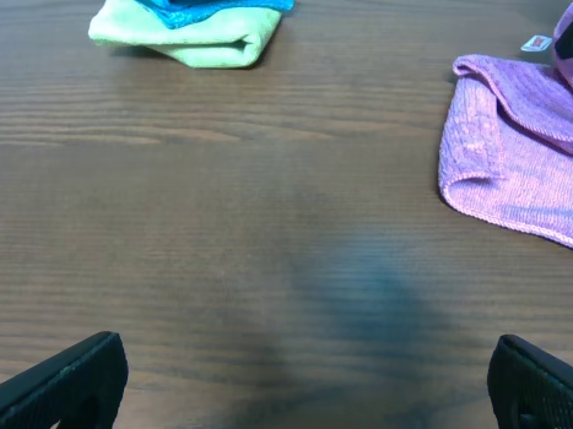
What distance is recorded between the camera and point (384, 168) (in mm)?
287

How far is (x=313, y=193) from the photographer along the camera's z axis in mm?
276

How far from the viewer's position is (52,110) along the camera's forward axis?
34.2 centimetres

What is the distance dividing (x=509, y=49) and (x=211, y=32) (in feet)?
0.927

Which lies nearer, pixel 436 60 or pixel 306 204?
pixel 306 204

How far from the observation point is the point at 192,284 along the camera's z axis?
0.780 ft

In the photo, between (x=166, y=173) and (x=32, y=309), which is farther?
(x=166, y=173)

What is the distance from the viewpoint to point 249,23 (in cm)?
35.1

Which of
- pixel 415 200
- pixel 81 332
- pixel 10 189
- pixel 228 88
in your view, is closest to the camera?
pixel 81 332

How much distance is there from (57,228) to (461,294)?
25.8cm

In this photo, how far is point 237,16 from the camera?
35.4 cm

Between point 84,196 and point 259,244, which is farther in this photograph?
point 84,196

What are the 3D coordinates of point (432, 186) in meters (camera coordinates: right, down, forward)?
(0.103, -0.019, 0.275)

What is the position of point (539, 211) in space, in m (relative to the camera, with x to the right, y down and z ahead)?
(0.166, -0.002, 0.252)

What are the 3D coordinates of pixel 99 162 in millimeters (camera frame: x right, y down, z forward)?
(-139, -39, 302)

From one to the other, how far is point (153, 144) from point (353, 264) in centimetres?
18.1

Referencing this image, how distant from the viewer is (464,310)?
0.219 meters

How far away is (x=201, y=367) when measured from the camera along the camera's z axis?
20.8 centimetres

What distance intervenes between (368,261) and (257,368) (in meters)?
0.090

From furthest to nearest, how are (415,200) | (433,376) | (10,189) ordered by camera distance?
(10,189) > (415,200) > (433,376)

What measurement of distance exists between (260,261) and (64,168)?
170 millimetres

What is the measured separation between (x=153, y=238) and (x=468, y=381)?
0.655ft

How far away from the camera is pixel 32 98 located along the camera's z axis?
1.161 ft
